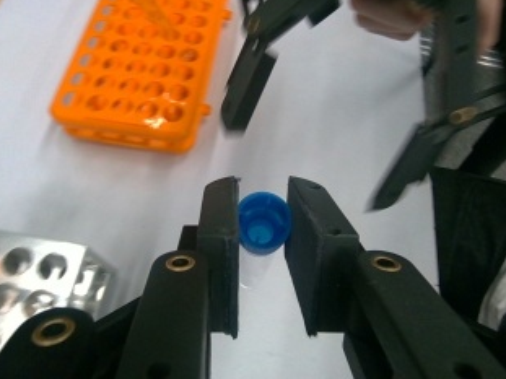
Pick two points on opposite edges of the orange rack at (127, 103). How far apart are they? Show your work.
Real size ≈ 12.7 cm
Edge pixels: (77, 47), (209, 75)
Apparent size = √((209 − 77)² + (75 − 47)²) = 135 px
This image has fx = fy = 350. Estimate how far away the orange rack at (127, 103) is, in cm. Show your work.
Distance from the camera = focal length × real size / apparent size = 350 × 12.7 / 135 = 32.9 cm
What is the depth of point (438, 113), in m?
0.13
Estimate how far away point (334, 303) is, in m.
0.08
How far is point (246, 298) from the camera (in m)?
0.29
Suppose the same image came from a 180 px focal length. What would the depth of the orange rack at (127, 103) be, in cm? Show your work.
Distance from the camera = focal length × real size / apparent size = 180 × 12.7 / 135 = 16.9 cm
